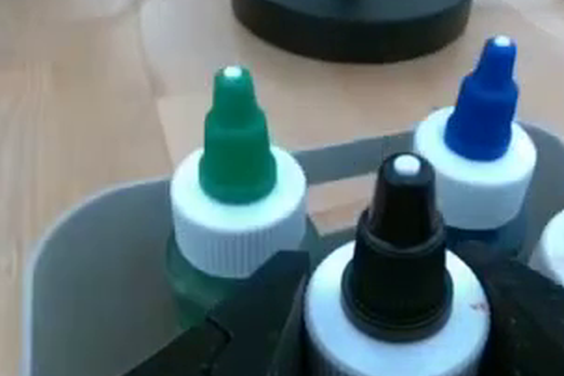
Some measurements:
Which direction, left or right, would the blue-tipped need to go to end up on the other side of the green-tipped as seen by the camera?
left
Does the green-tipped sit sideways between the blue-tipped and the image's right edge?
no
